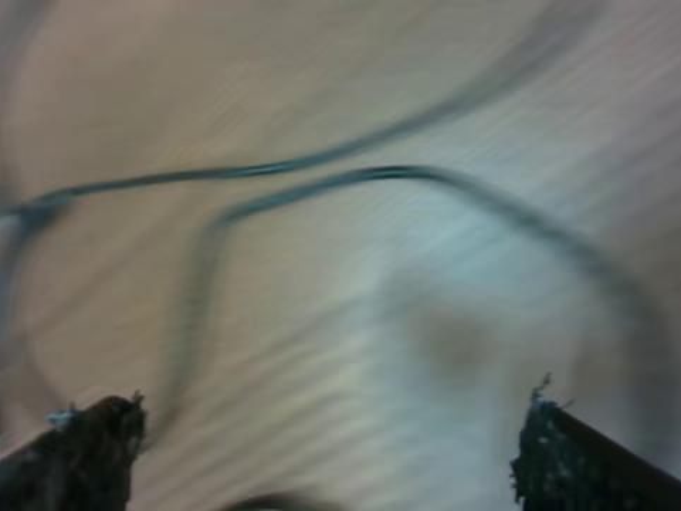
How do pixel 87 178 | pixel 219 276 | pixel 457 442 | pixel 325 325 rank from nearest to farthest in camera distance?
1. pixel 457 442
2. pixel 325 325
3. pixel 219 276
4. pixel 87 178

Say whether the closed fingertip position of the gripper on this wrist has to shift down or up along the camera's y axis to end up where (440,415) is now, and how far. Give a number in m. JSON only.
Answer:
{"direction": "down", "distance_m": 0.026}

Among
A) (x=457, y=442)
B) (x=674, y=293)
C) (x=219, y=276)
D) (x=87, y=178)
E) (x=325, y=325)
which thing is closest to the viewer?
(x=674, y=293)

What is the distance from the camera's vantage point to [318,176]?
19.7 centimetres

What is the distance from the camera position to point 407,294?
181 millimetres

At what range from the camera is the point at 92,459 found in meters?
0.07

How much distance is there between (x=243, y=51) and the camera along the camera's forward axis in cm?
21.4

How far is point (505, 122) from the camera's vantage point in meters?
0.16

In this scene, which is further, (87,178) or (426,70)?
(87,178)

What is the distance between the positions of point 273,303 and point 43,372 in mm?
182

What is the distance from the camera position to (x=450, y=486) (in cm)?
17.4

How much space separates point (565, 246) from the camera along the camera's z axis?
156mm

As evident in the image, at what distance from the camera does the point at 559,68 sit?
15.6 cm

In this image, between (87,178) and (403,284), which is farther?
(87,178)

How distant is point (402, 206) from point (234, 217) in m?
0.08

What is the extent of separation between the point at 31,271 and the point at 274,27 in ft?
0.71

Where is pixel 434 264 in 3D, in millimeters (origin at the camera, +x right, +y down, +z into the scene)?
(36, 3, 176)

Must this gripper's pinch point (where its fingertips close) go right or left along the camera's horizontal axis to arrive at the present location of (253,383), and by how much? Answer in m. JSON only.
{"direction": "left", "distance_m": 0.039}

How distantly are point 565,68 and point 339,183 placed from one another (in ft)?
0.30

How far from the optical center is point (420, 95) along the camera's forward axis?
177 millimetres

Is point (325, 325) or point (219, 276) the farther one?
point (219, 276)

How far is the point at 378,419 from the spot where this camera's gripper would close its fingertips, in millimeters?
99

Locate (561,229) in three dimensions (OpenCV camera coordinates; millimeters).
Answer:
(75, -9, 157)

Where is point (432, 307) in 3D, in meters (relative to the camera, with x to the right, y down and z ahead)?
(0.035, 0.020, 0.177)

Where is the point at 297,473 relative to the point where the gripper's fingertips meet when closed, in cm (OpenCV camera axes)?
(-1.8, 6.3, 11.0)

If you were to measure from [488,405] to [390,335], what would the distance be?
0.144 ft

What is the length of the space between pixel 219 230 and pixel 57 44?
0.17 meters
